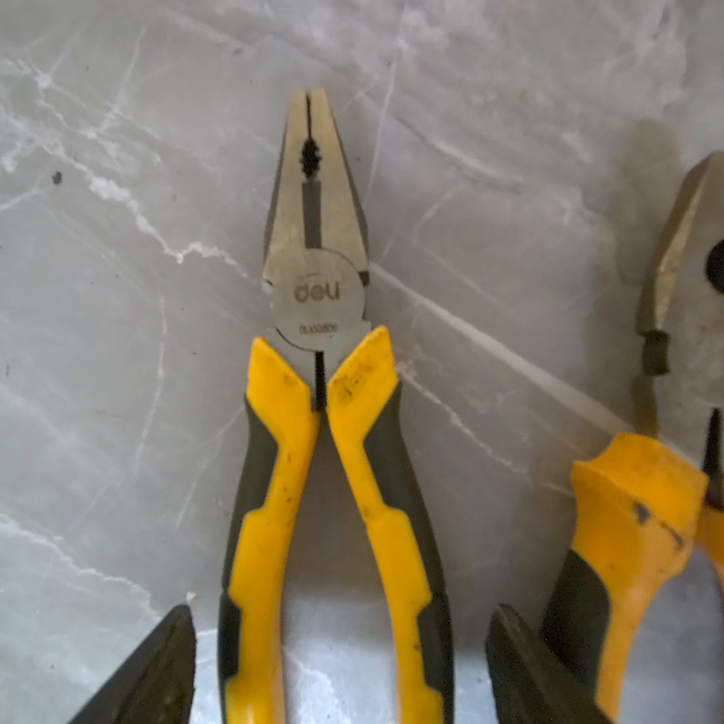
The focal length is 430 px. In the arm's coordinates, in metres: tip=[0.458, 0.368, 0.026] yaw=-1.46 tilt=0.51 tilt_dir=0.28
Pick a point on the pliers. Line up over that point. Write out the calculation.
Pliers: pixel (321, 368)
Going straight down, the gripper lands at: (338, 602)
Error right in the image: about -0.003 m
Error up in the image: about 0.055 m
Image right, in the arm's axes = (cos(yaw), sin(yaw)) = (cos(-1.46), sin(-1.46)) = (0.111, -0.994)
Image up, in the arm's axes = (-sin(yaw), cos(yaw)) = (0.994, 0.111)
Move = error right * image right + error up * image up = -0.003 * (0.111, -0.994) + 0.055 * (0.994, 0.111) = (0.054, 0.009) m
Goal = tip + move = (0.458, 0.368) + (0.054, 0.009) = (0.512, 0.377) m
Length of the move = sqrt(0.054^2 + 0.009^2) = 0.055 m
Lined up to begin with (within 0.02 m)? 0.055 >= 0.02, so no
